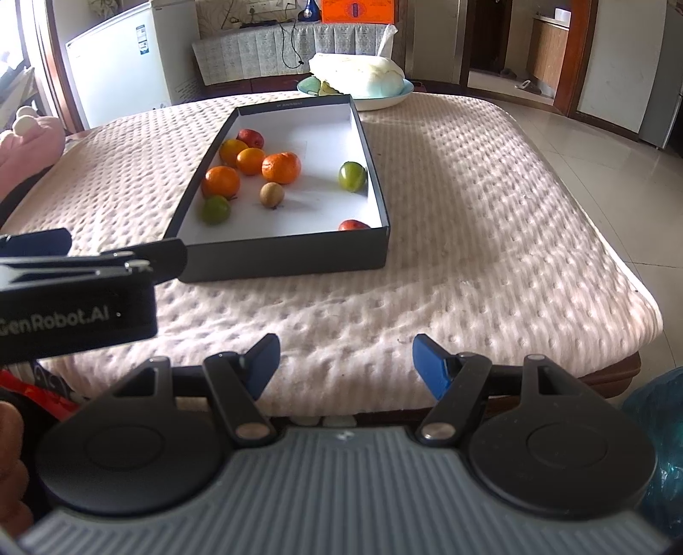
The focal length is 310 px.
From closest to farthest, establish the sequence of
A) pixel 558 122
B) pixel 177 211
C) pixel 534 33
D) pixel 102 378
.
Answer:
pixel 102 378 → pixel 177 211 → pixel 558 122 → pixel 534 33

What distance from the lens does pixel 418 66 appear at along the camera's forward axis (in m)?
1.849

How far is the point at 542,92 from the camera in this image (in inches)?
91.92

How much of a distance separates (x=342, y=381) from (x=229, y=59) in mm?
2049

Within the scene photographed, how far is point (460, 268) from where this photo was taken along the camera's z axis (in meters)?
0.243

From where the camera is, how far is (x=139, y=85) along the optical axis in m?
1.446

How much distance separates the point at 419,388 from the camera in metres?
0.169

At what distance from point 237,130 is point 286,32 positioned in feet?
4.977

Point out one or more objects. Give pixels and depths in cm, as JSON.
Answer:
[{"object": "dark shallow box", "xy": [298, 256], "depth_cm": 22.8}, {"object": "small brown fruit", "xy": [271, 194], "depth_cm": 28.9}, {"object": "plate", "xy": [384, 100], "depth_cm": 45.3}]

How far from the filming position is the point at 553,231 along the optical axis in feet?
0.894

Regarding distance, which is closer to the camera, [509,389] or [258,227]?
[509,389]

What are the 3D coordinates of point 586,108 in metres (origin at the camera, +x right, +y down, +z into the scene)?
(1.970, -1.259, 1.810)

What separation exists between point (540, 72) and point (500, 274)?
134.30 inches

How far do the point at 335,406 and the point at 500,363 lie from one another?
104 millimetres

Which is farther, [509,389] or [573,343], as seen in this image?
[573,343]

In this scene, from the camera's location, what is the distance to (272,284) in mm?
239

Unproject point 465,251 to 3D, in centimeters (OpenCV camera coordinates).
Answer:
(10.1, -0.9, 25.6)

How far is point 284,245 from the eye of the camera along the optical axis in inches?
8.59
